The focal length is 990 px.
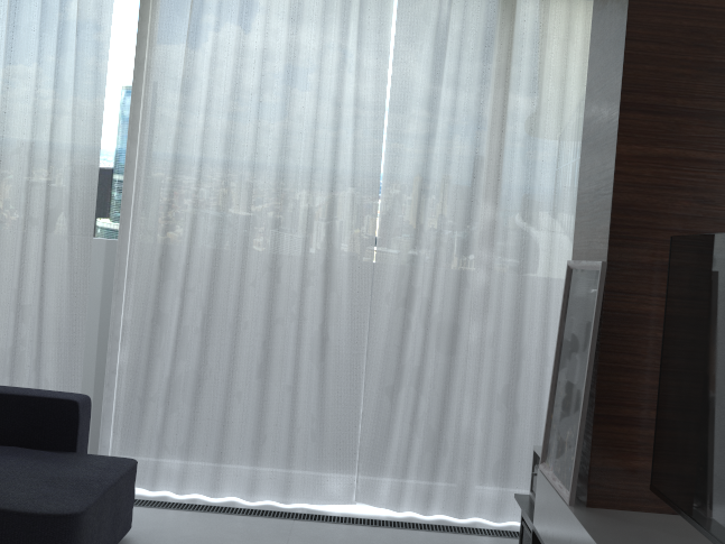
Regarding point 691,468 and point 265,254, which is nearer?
point 691,468

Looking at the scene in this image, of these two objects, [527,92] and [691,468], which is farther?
[527,92]

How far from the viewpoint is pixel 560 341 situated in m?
3.29

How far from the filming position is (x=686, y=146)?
2.81 metres

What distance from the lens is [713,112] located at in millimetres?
2808

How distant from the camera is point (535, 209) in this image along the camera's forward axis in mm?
4512

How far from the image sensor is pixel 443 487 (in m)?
4.54

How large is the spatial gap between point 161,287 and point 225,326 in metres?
0.34

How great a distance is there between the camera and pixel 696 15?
2.80 metres

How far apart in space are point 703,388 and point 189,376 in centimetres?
271

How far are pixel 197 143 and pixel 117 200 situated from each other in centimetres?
49

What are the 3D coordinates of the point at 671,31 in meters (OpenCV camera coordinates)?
(0.89, -0.69, 2.81)

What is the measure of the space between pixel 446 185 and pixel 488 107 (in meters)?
0.40

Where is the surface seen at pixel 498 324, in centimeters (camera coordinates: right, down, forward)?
(62, 24, 455)

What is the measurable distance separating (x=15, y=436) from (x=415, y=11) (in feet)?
8.19

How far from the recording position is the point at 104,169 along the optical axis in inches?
184

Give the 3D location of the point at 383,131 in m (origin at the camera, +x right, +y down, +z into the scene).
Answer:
(0.10, -0.64, 4.50)

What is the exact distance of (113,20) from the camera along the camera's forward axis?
466cm

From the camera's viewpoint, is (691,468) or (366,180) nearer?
(691,468)

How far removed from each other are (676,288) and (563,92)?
2.03 meters

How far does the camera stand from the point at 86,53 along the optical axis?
180 inches
